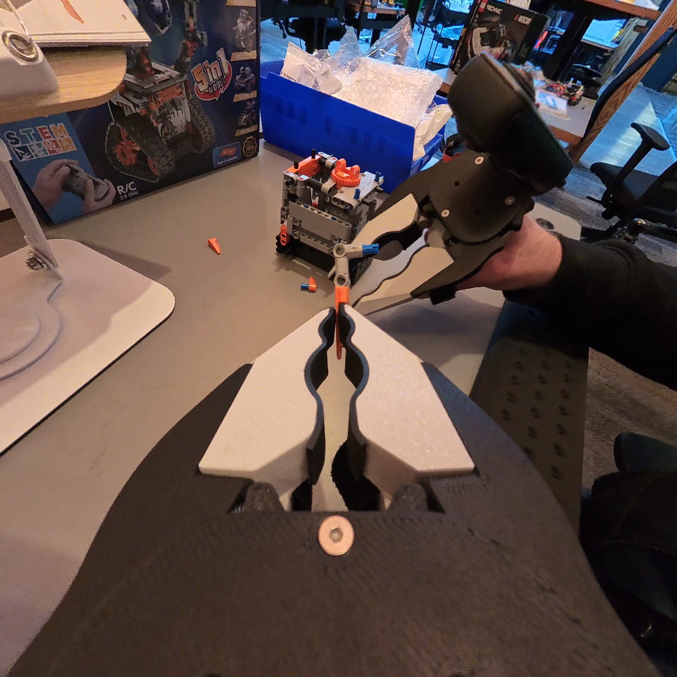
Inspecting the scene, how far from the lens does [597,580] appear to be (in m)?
0.20

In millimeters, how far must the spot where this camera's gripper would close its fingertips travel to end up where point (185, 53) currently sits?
380

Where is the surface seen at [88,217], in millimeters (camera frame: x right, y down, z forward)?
(-289, -140, 328)

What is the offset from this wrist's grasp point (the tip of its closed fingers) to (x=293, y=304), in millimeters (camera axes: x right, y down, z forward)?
(-48, -21, 152)

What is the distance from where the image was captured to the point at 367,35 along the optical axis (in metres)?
3.69

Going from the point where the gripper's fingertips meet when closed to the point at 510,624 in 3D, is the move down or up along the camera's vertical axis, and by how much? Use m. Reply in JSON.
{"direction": "down", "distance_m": 0.056}

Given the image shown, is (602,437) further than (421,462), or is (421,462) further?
(602,437)

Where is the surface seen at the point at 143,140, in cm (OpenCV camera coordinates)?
(-22.7, -23.0, 33.0)

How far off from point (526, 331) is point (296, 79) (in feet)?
1.80

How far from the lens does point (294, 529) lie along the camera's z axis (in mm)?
50

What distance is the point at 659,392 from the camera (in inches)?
52.33

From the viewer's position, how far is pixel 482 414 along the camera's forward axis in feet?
0.25

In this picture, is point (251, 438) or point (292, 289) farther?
point (292, 289)

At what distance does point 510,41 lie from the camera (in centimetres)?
119.6

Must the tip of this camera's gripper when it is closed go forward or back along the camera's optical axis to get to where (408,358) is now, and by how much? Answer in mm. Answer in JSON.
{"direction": "back", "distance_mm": 54}

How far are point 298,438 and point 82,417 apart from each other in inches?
8.83

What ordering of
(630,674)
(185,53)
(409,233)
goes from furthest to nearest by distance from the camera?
(185,53) → (409,233) → (630,674)

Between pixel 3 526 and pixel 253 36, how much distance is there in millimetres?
540

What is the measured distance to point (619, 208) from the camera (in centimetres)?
145.3

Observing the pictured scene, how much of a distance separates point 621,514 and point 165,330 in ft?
1.35

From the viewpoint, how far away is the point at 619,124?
4.03 metres

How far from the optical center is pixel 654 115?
434.4 cm

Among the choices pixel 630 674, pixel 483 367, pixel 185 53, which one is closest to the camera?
pixel 630 674

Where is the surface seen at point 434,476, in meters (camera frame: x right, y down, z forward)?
(0.021, 0.030, 0.063)

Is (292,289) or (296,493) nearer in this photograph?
(296,493)

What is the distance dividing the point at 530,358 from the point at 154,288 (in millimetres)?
385

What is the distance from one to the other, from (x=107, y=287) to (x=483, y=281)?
0.35 m
